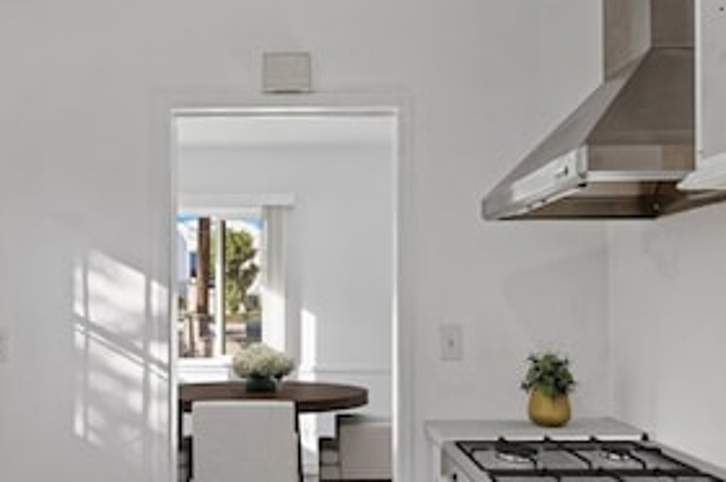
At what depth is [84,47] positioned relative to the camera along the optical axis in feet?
10.9

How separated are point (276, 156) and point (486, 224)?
12.5 ft

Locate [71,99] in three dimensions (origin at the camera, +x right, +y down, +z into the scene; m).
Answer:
(-1.02, -0.49, 3.31)

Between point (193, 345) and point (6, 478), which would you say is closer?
point (6, 478)

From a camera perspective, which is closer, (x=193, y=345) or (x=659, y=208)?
(x=659, y=208)

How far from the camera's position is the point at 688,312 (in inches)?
106

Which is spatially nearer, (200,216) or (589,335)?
(589,335)

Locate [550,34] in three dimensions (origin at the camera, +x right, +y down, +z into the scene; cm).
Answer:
(64, -70, 341)

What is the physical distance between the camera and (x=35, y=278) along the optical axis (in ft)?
10.7

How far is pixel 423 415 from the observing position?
10.8ft

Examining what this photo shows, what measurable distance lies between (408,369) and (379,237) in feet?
12.2

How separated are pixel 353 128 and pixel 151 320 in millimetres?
3142

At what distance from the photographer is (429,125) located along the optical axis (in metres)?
3.37

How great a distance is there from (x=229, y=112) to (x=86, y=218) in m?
0.62

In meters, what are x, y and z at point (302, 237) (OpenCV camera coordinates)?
(-0.46, -0.02, 6.97)

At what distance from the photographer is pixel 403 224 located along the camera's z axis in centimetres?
335

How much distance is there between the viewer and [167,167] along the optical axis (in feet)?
10.9

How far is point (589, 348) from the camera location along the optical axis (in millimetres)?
3371

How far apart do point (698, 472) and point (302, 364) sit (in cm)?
482

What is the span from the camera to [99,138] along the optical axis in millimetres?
3308

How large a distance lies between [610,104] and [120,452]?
2.04 meters
